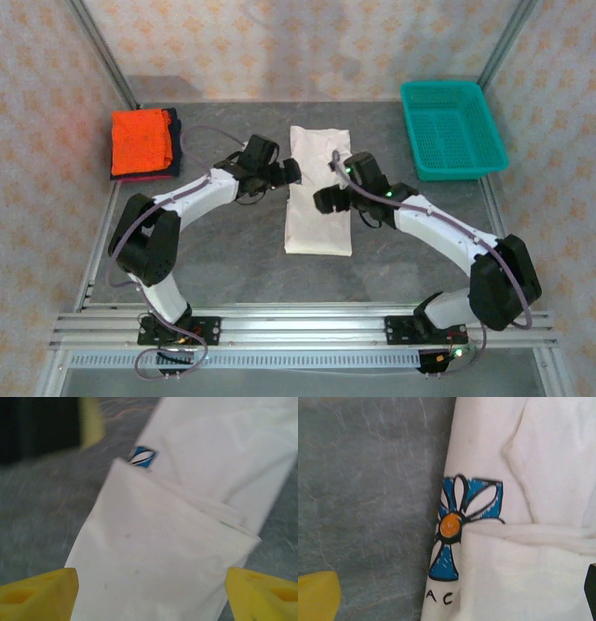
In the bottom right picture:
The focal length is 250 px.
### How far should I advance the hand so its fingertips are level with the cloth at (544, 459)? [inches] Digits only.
5.0

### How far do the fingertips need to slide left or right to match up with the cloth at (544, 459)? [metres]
right by 0.068

